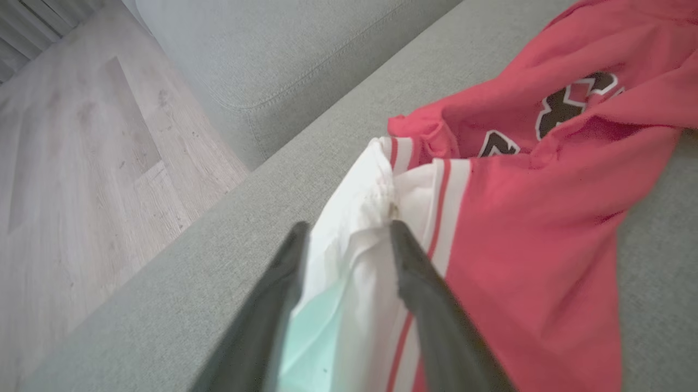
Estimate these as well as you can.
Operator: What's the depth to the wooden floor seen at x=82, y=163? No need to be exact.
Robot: 105 centimeters
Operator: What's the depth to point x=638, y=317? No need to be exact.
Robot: 13 centimeters
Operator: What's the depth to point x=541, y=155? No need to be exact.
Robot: 15 centimeters
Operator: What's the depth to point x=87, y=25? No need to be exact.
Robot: 199 centimeters
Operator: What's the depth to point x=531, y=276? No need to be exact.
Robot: 12 centimeters
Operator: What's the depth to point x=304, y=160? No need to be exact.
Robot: 25 centimeters
